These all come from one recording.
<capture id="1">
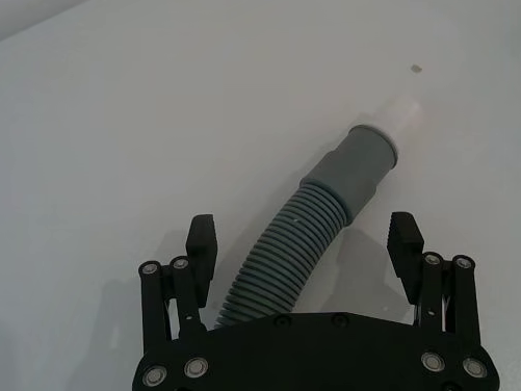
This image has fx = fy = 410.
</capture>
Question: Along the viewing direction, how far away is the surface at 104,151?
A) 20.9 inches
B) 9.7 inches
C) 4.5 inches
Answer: B)

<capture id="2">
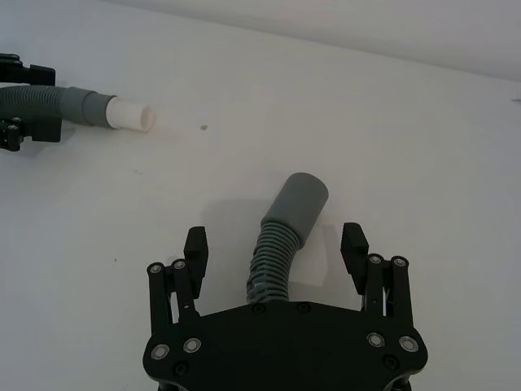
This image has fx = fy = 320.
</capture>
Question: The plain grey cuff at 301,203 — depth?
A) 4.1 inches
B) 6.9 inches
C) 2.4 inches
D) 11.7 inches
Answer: B)

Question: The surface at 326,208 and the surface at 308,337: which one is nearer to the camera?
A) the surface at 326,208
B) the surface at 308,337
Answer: B)

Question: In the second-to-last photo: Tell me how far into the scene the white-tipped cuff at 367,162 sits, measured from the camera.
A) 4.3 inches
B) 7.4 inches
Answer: B)

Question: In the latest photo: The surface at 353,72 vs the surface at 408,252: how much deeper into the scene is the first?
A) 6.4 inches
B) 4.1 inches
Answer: B)

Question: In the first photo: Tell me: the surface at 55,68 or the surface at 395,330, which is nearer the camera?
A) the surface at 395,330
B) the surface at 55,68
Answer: A)

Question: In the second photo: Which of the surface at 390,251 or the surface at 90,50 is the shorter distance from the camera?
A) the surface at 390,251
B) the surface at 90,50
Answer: A)

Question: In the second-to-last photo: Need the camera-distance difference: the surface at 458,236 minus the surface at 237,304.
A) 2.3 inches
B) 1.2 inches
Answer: B)

